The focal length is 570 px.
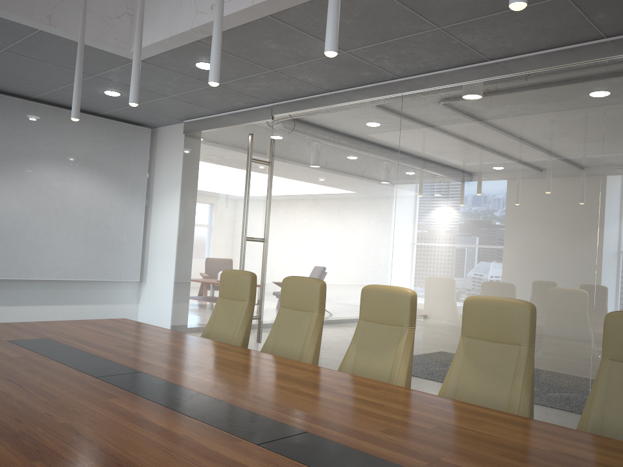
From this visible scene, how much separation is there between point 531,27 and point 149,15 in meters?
3.49

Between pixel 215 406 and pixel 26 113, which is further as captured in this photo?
pixel 26 113

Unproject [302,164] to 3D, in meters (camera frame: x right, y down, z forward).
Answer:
(-0.11, -0.84, 7.05)

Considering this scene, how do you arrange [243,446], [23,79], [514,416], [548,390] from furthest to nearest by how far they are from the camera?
[23,79], [548,390], [514,416], [243,446]

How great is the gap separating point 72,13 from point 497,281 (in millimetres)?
4627

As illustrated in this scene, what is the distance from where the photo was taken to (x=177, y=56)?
230 inches

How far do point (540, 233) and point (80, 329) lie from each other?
3872 mm

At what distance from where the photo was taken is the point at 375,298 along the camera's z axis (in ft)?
13.0

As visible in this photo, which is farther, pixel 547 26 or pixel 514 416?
pixel 547 26

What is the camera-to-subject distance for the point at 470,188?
5490 millimetres

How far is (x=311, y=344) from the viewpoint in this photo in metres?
4.25

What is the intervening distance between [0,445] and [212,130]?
688 cm

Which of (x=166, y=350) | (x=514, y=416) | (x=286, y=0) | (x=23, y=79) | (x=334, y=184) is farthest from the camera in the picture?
(x=23, y=79)

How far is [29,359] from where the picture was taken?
3178 millimetres

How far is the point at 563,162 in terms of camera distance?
492 cm

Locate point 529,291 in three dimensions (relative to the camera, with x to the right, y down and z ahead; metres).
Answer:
(1.91, 0.51, 5.03)

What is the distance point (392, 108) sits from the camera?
20.3ft

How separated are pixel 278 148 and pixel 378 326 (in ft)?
13.0

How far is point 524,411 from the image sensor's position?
3.11 m

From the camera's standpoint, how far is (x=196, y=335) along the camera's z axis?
826 cm

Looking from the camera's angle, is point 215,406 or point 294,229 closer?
point 215,406

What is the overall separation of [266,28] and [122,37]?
65.9 inches

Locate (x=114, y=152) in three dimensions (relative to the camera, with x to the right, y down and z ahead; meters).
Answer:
(-3.04, -1.25, 8.85)
